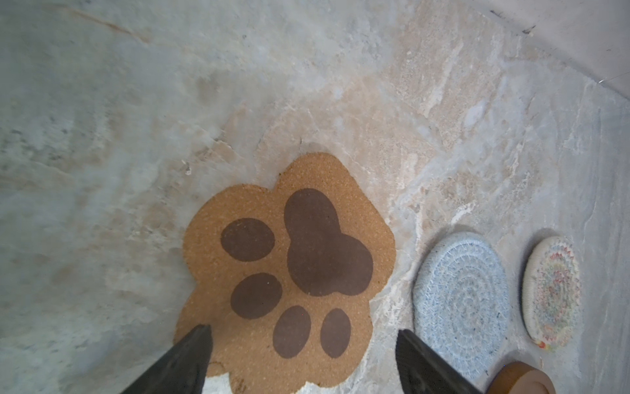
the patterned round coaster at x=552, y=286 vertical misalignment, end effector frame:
down: 7.5cm
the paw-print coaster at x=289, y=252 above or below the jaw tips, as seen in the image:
above
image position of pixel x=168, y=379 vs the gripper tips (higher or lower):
lower
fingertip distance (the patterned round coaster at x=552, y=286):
27.0cm
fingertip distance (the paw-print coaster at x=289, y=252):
3.5cm
